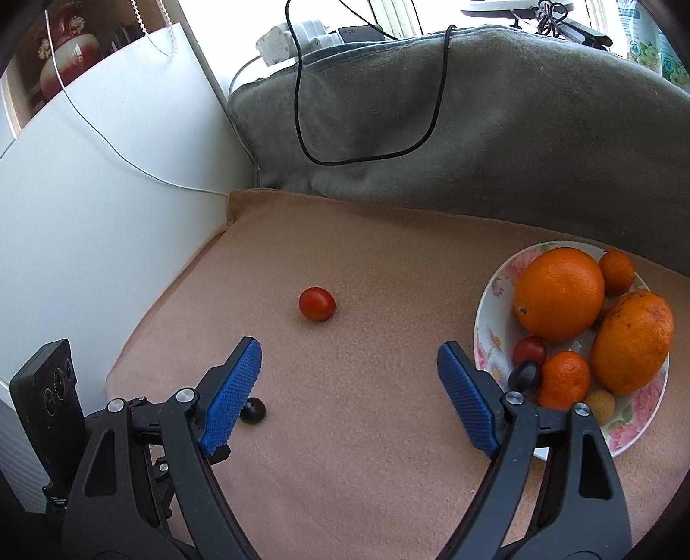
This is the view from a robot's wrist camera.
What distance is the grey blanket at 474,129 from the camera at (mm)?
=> 170 mm
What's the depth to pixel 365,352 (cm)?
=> 20.7 cm
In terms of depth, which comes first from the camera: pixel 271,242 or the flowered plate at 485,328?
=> the flowered plate at 485,328
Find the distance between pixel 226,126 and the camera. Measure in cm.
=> 36.3 cm
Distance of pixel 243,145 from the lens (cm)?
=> 38.5 cm
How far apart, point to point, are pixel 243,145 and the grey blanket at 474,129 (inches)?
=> 14.2 in
